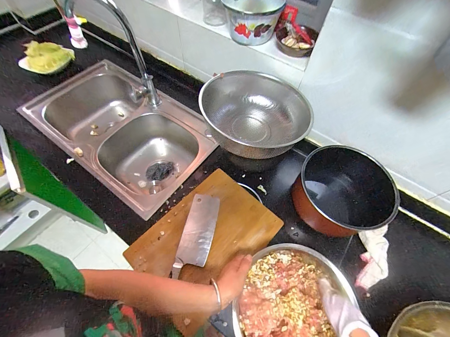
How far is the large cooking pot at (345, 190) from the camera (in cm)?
60.9
